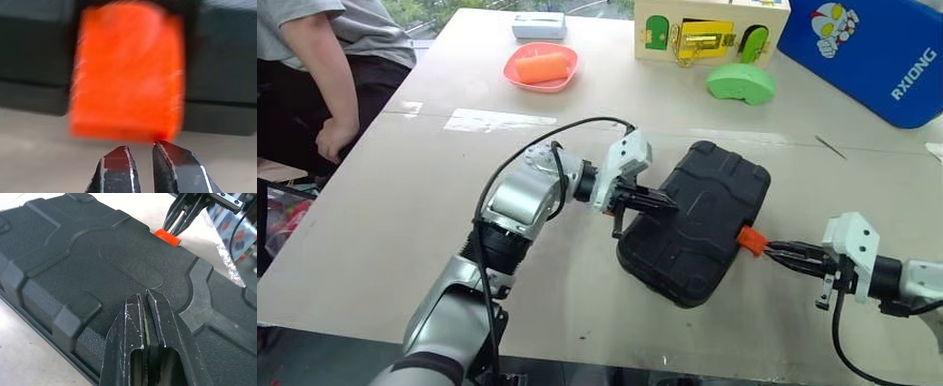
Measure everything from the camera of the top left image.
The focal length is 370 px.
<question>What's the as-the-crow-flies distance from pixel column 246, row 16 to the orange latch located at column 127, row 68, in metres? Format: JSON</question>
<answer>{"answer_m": 0.034}</answer>
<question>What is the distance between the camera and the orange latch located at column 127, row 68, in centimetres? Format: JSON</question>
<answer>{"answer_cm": 9.8}</answer>
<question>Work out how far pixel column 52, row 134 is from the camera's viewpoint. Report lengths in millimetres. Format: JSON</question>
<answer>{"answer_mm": 134}</answer>
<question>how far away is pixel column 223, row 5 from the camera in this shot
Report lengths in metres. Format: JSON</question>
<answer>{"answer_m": 0.100}</answer>
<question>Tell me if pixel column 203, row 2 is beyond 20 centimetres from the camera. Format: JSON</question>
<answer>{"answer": false}</answer>
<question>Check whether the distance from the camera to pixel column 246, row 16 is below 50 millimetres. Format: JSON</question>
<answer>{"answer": false}</answer>
